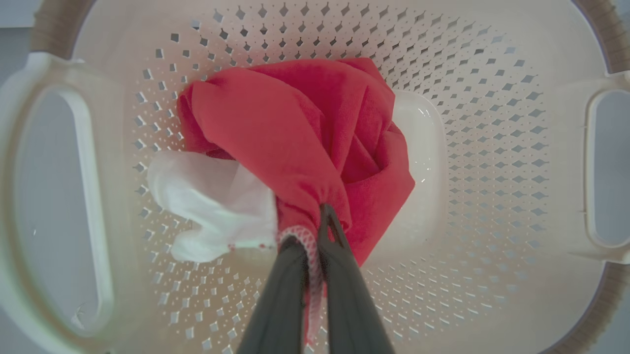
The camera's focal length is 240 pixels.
Measured from the camera, point (x=463, y=153) is 7.7 inches away.
The estimated depth of point (x=458, y=183) from the camera is 8.0 inches.
Between point (x=393, y=239) and point (x=472, y=89), the one lying at greater depth is point (x=393, y=239).
In this image, the depth of point (x=435, y=97) is roughly 7.8 inches.
